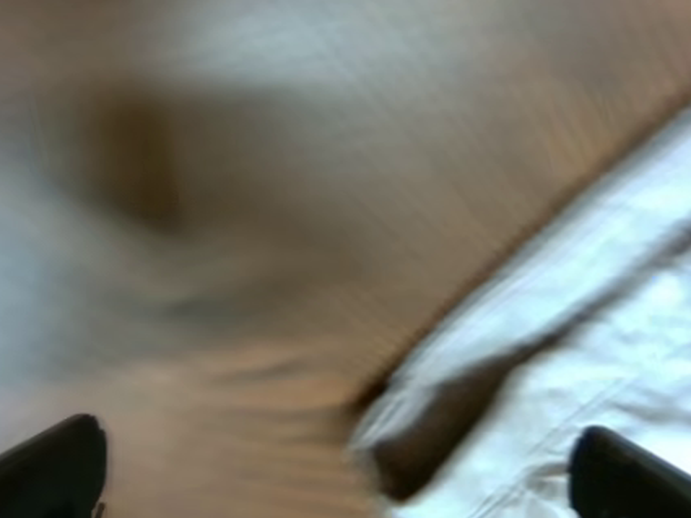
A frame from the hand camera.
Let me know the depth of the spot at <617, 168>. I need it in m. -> 0.165m
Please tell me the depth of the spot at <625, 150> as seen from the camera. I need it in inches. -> 6.4in
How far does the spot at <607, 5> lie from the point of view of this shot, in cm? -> 13.8cm
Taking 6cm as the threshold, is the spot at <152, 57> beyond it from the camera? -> yes
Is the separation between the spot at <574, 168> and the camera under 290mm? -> yes
